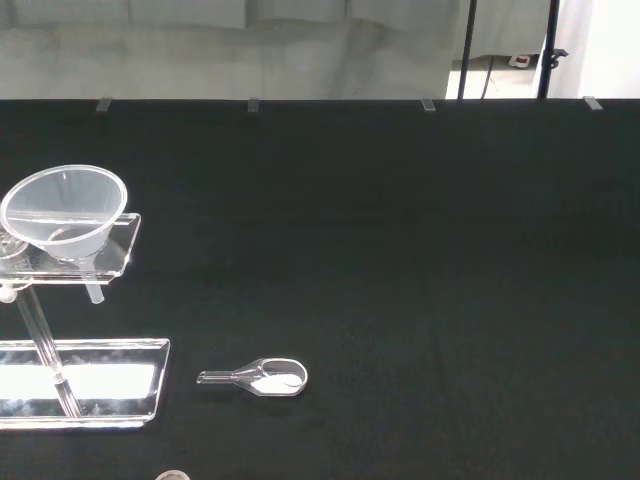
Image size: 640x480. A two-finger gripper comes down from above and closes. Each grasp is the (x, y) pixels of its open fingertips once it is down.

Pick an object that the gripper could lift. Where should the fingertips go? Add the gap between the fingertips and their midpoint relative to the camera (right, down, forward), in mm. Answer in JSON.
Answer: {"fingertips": [[267, 389], [279, 357]], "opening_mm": 40, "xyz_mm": [-48, 131, 602]}

